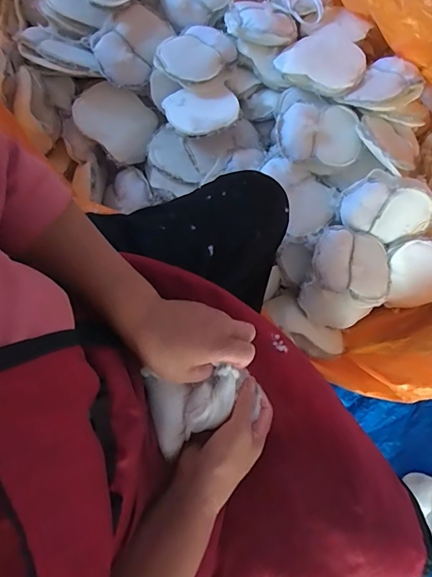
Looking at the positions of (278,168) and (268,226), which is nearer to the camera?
(268,226)

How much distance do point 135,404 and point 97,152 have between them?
2.056ft

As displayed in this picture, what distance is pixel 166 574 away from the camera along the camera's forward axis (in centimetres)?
38.5

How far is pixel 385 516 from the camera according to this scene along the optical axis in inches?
17.29

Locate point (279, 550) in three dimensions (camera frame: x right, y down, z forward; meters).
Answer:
(0.066, 0.248, 0.441)

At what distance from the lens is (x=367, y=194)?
0.711 meters

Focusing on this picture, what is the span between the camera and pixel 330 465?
1.500 ft

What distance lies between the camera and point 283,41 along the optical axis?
0.746m

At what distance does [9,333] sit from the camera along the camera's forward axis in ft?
0.848

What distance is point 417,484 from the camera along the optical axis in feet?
2.622

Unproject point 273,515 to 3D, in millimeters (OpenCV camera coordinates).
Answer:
(63, 222, 451)

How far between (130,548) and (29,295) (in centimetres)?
24.8

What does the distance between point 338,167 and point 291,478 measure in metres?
0.545

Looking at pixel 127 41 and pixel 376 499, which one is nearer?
pixel 376 499

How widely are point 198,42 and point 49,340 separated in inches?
28.22

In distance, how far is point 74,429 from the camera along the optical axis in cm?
26.8

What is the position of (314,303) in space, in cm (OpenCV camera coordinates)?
(19.4, 2.2, 77.0)

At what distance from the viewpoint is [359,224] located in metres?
0.762

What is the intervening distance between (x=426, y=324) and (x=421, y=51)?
0.563 meters

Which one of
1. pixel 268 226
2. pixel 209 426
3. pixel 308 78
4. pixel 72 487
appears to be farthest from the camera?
pixel 308 78

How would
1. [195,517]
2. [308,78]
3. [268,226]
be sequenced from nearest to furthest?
1. [195,517]
2. [268,226]
3. [308,78]

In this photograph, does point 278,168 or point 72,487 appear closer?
point 72,487

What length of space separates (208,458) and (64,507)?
0.201 m
